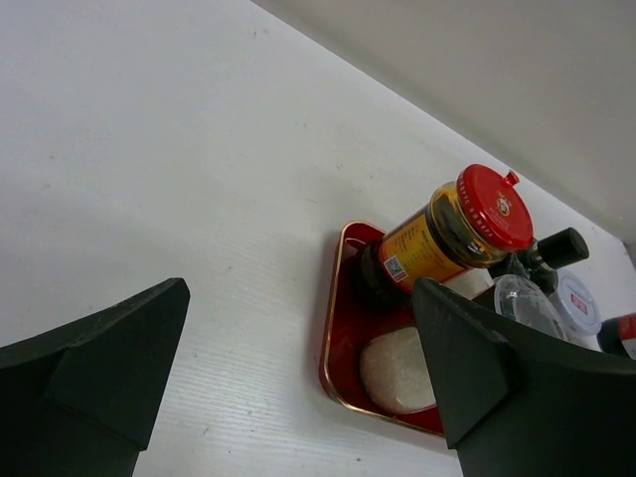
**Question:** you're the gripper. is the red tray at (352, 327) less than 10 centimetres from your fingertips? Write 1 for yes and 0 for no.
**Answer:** 0

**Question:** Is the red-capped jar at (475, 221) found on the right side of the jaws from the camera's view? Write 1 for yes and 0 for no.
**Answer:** 1

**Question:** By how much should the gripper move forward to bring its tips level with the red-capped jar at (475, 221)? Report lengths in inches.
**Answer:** 3

